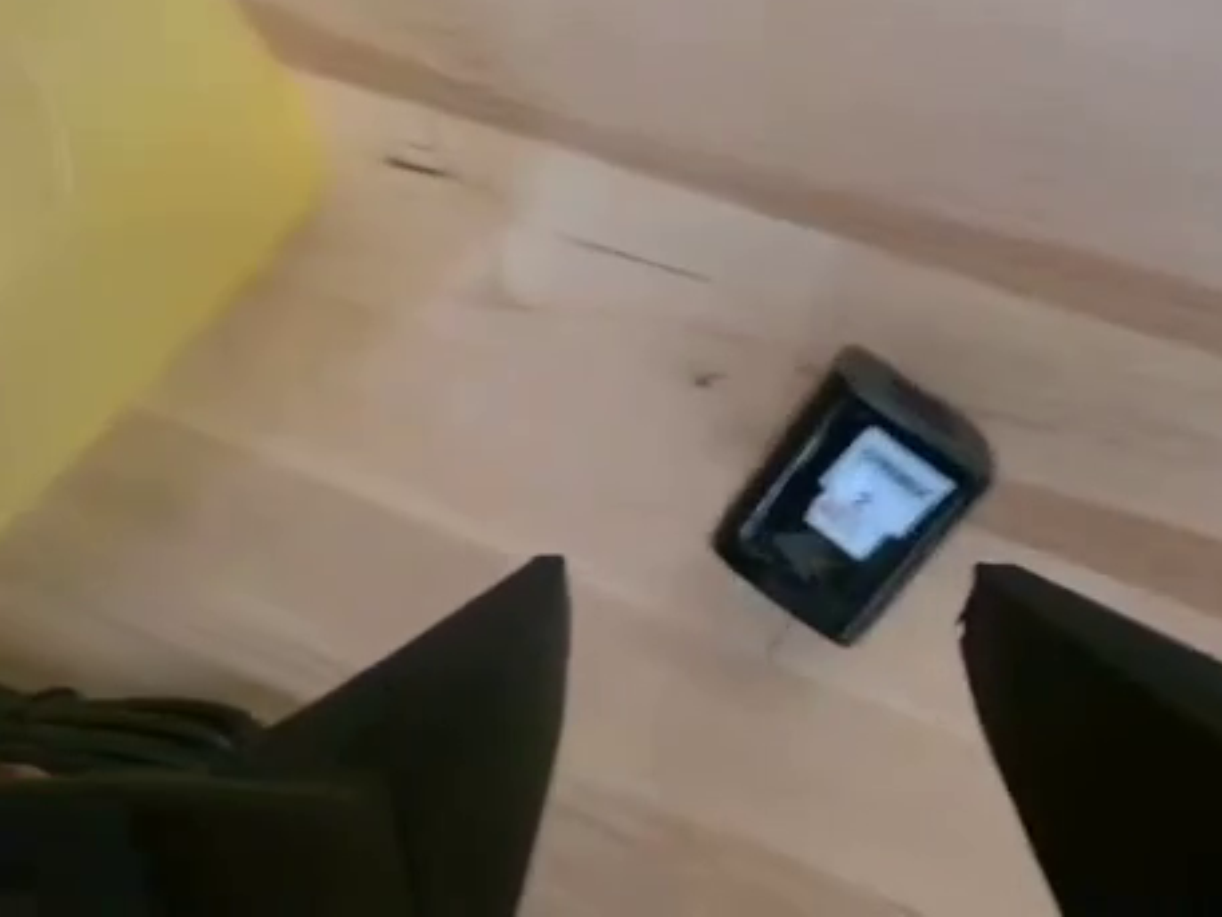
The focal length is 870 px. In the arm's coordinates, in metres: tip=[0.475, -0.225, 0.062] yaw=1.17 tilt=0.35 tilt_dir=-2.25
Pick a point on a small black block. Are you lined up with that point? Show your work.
Small black block: pixel (854, 498)
Spot straight below the gripper: (849, 472)
Offset right in the image ≈ 0.001 m
Offset up in the image ≈ -0.005 m
Image right, in the arm's axes = (cos(yaw), sin(yaw)) = (cos(1.17), sin(1.17)) = (0.390, 0.921)
Image up, in the arm's axes = (-sin(yaw), cos(yaw)) = (-0.921, 0.390)
Move = offset right × image right + offset up × image up = 0.001 × (0.390, 0.921) + (-0.005) × (-0.921, 0.390) = (0.005, -0.001) m
New position = tip + move = (0.475, -0.225) + (0.005, -0.001) = (0.480, -0.226) m
Distance to move = √(0.005² + (-0.001)²) = 0.005 m
Lined up (within 0.02 m)? 0.005 < 0.02, so yes
